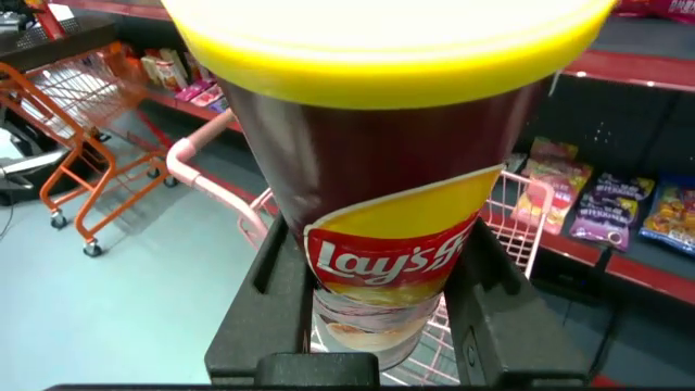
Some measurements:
the depth at pixel (35, 183)? Answer in meters. Around 1.90 m.
the depth at pixel (566, 268)? Answer in meters. Around 1.07 m.
the depth at pixel (248, 253)? Answer in meters. Around 1.47 m.
the depth at pixel (77, 138)? Answer in meters. Around 1.50 m.
